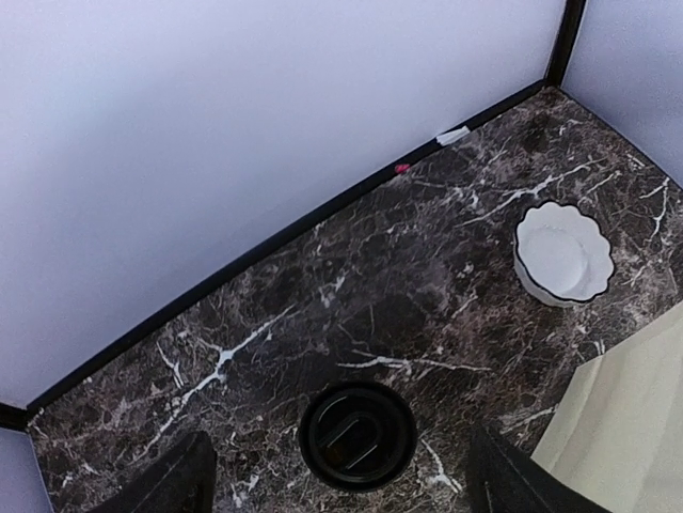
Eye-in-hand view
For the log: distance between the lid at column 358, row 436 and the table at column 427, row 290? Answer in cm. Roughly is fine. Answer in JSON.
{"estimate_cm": 22}

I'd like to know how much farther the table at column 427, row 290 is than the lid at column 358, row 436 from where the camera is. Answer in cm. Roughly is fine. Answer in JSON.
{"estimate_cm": 18}

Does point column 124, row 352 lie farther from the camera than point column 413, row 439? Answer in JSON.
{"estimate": true}

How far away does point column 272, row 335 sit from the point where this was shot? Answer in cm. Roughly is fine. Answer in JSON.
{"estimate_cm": 42}

